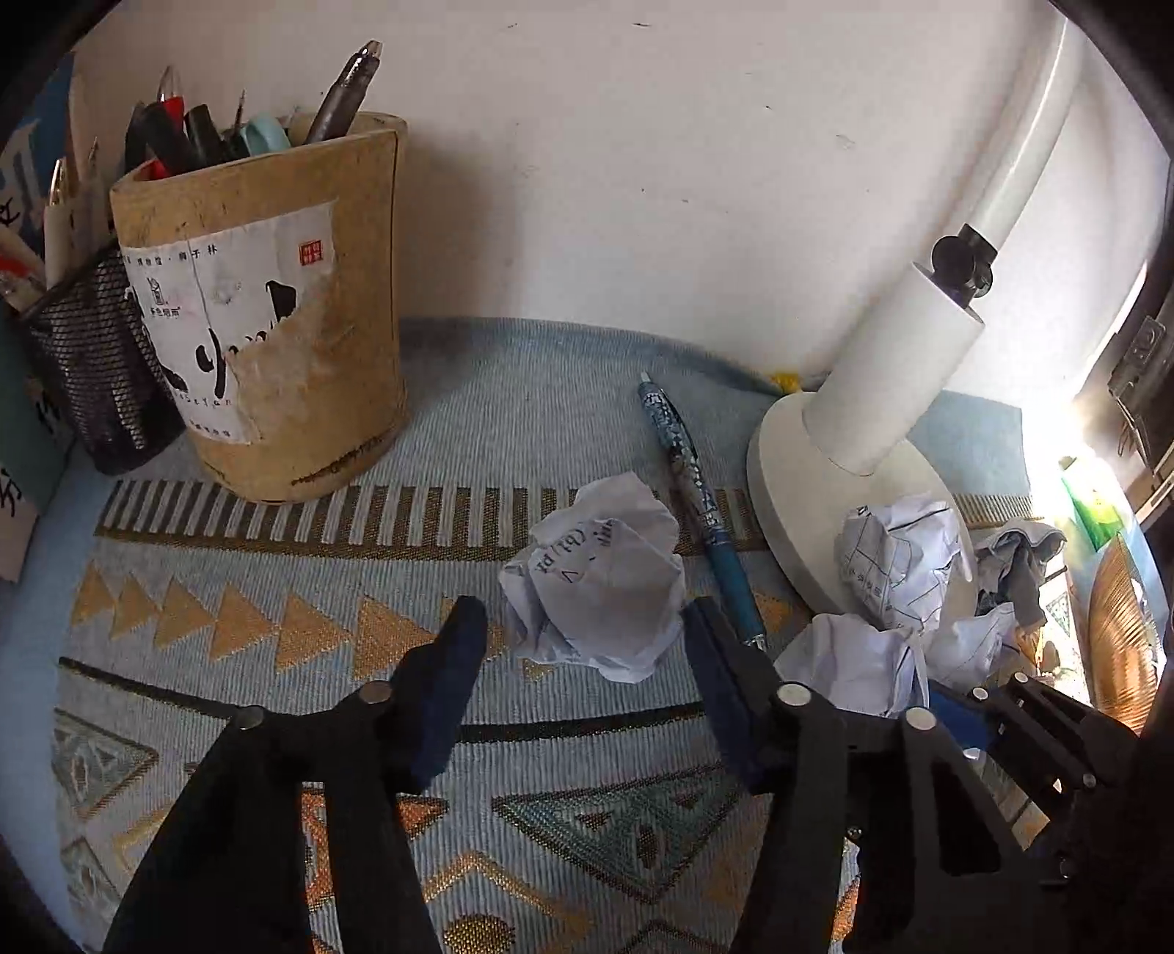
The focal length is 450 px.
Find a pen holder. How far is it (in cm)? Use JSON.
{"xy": [258, 266], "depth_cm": 7.6}
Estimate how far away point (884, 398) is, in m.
0.162
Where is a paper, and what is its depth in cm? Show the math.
Position in the image: (596, 588)
Endpoints: (508, 600), (682, 568)
Size in the image = sqrt((682 - 508)^2 + (600 - 568)^2) = 177 px
Physical size ≈ 4.4 cm
Distance from the camera = focal length * physical size / size in the image = 450 * 4.4 / 177 = 11.2 cm
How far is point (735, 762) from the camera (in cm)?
7.2
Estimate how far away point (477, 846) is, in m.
0.092
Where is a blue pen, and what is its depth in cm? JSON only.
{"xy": [674, 439], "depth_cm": 19.0}
